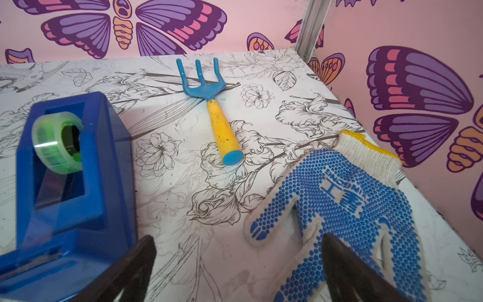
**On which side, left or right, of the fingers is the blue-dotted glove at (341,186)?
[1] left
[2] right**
[2]

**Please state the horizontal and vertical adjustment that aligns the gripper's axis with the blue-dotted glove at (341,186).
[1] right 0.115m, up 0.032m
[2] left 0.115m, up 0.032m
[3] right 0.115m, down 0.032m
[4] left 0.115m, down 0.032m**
[3]

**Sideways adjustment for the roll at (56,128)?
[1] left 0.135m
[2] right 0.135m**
[1]

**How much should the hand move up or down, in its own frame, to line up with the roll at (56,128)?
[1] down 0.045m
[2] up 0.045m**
[2]

